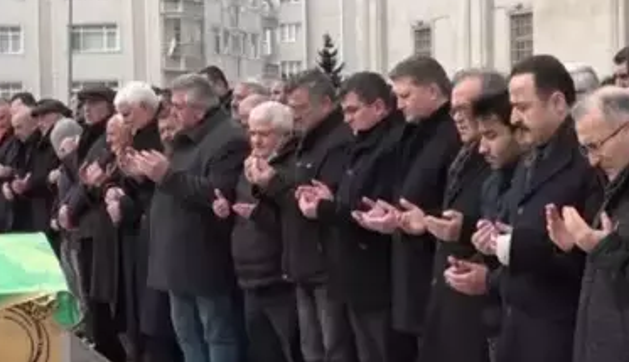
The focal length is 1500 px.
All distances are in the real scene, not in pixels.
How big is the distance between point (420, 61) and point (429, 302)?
1.14 meters

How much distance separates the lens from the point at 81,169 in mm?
10031

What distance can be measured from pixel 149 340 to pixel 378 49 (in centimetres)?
2140

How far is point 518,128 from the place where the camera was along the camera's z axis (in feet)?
20.1

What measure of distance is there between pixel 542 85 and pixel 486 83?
472 mm

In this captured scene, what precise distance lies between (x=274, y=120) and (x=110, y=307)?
2782 millimetres

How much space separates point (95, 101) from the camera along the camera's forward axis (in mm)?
10578

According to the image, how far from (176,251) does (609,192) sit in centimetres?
386

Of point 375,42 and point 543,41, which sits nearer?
point 543,41

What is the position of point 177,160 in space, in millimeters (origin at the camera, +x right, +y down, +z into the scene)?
(-796, -118, 8825)

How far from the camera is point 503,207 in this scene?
6087 mm

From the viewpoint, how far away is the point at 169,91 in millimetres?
9126

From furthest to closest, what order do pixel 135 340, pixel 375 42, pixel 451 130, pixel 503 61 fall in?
pixel 375 42 → pixel 503 61 → pixel 135 340 → pixel 451 130

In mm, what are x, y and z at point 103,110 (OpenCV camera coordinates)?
(-1458, -490, 10511)

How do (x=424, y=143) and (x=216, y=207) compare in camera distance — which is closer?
(x=424, y=143)

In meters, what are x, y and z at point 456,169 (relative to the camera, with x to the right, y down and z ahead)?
(0.62, -0.05, 6.59)

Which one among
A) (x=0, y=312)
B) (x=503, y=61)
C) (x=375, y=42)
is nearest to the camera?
(x=0, y=312)

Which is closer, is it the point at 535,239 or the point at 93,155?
the point at 535,239

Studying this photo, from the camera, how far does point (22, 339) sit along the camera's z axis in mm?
5230

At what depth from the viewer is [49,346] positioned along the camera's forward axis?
17.2ft

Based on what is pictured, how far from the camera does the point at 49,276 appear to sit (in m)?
5.40

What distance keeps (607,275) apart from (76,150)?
20.5ft

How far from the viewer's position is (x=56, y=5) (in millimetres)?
68500
